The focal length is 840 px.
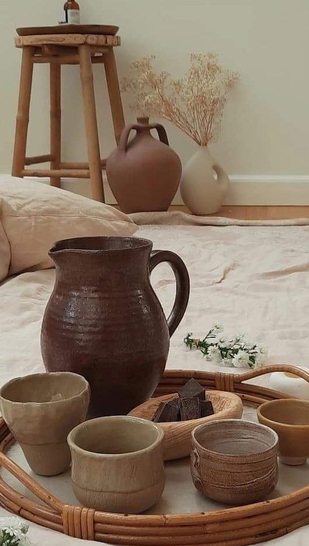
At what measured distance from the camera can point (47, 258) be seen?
2152mm

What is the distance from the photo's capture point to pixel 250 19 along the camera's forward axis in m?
3.45

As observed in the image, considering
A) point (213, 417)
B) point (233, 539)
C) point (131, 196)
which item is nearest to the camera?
point (233, 539)

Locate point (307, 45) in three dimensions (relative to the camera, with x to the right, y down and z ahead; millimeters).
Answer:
(611, -901, 3437)

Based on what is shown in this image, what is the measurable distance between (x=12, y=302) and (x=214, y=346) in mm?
622

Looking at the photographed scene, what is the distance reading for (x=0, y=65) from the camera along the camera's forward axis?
12.0ft

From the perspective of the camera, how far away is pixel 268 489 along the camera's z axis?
81 centimetres

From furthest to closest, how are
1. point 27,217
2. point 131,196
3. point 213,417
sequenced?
point 131,196 > point 27,217 > point 213,417

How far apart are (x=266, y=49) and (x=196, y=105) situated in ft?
1.20

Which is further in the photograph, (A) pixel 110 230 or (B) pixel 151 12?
(B) pixel 151 12

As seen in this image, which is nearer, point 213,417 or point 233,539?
point 233,539

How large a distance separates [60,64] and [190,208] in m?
0.78

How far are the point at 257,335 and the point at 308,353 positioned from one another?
0.15 metres

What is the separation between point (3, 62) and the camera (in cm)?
364

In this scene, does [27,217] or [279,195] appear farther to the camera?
[279,195]

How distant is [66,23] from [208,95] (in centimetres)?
62

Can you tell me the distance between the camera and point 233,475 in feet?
2.56

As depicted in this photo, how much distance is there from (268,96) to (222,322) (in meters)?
1.99

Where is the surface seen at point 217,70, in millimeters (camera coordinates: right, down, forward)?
(256, -808, 3465)

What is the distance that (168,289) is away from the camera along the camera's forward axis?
6.52ft

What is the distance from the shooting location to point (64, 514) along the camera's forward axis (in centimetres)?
77

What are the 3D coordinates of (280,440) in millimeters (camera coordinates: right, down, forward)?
(135, 179, 888)

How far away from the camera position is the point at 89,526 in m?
0.77
